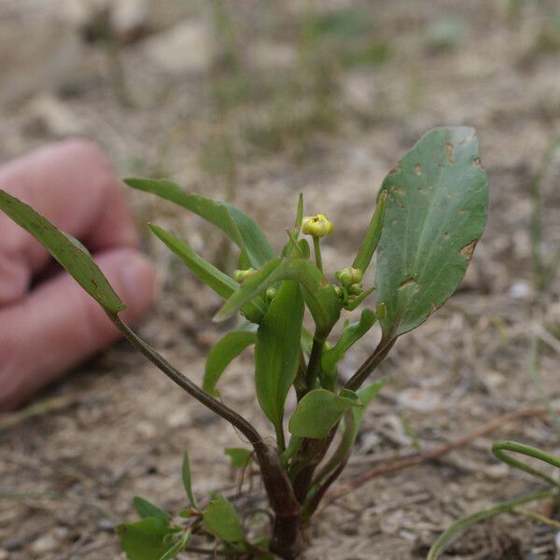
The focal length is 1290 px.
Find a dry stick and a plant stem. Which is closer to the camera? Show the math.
Dry stick: at (434, 452), depth ≈ 23.4 cm
Plant stem: at (188, 384), depth ≈ 17.9 cm
Comparison: 17.9 < 23.4
Answer: plant stem
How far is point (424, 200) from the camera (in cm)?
19.2
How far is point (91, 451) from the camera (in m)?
0.256
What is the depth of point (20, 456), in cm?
25.6
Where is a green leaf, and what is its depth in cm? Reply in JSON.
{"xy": [428, 226], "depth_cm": 19.0}
